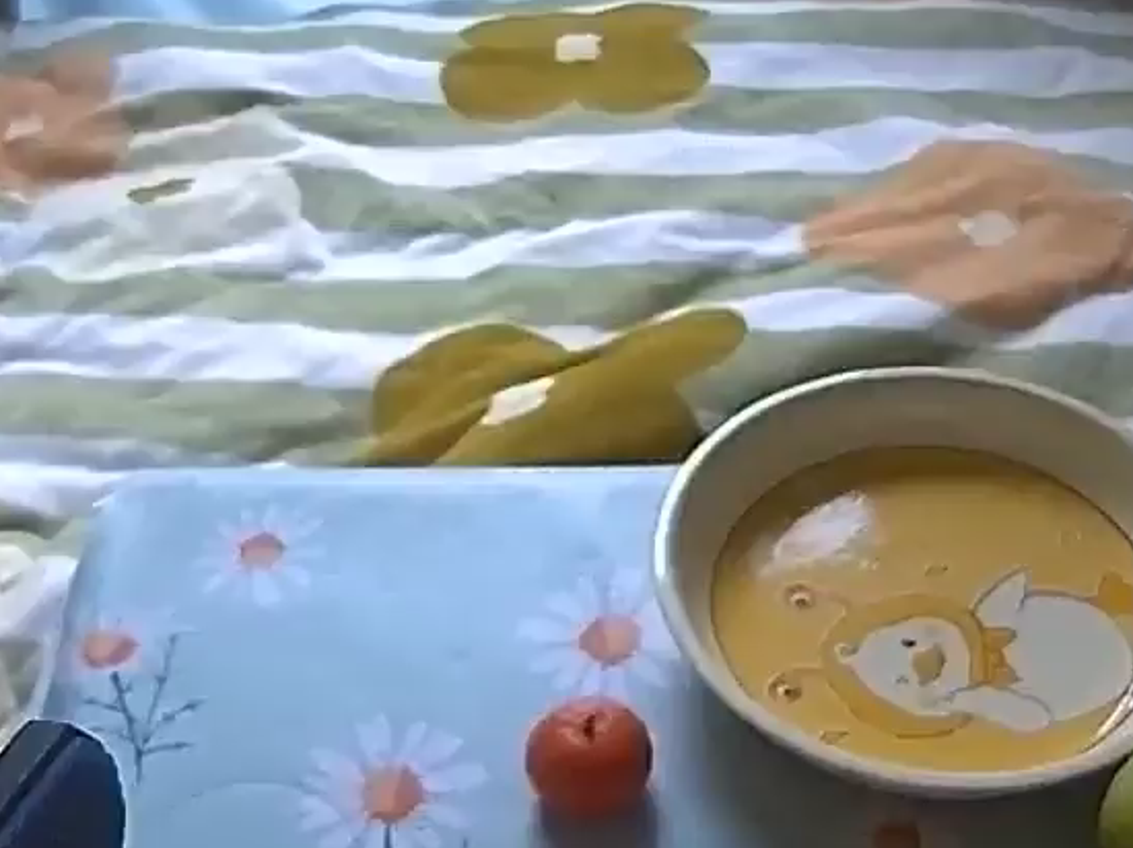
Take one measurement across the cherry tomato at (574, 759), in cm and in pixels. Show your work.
Actual size ≈ 3.8 cm
Edges: (526, 759), (651, 759)
Size in the image = 651 - 526 = 125 px
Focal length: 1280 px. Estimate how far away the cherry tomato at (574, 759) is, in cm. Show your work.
Depth = focal length × actual size / size in the image = 1280 × 3.8 / 125 = 38.9 cm
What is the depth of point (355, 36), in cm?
127.3
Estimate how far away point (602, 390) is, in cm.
81.1
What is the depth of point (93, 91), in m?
1.21
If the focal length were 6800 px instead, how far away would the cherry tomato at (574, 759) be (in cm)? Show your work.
Depth = focal length × actual size / size in the image = 6800 × 3.8 / 125 = 206.7 cm
